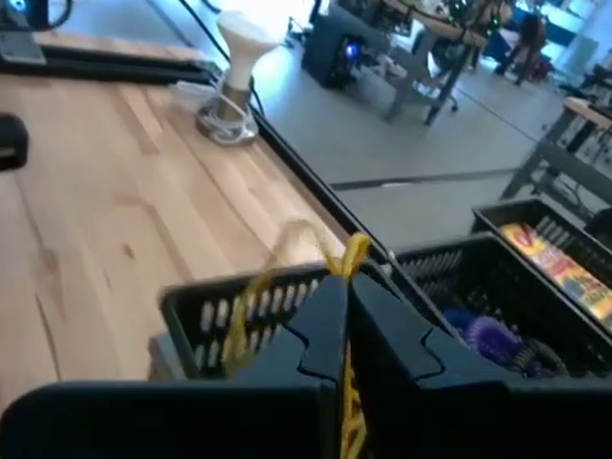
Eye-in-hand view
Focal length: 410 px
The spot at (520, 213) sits 35.9 centimeters from the camera.
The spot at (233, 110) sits 62.7 centimeters from the camera.
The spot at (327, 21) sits 335.9 centimeters from the camera.
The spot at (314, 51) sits 354.3 centimeters from the camera.
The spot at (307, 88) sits 337.4 centimeters from the camera.
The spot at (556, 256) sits 33.8 centimeters from the camera.
